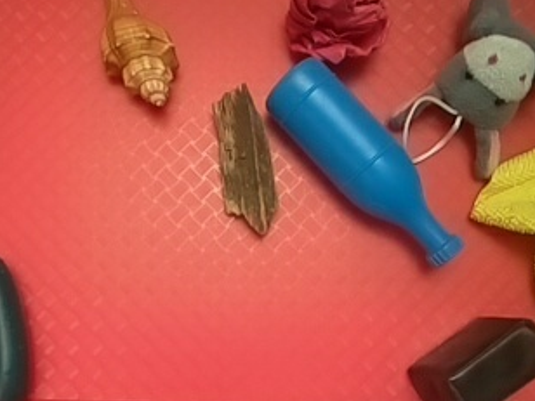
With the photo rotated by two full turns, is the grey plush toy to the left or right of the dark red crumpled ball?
Right.
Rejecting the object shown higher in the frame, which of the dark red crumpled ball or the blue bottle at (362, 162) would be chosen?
The blue bottle.
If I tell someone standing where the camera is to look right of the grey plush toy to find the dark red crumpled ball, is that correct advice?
No.
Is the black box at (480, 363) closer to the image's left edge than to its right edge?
No.
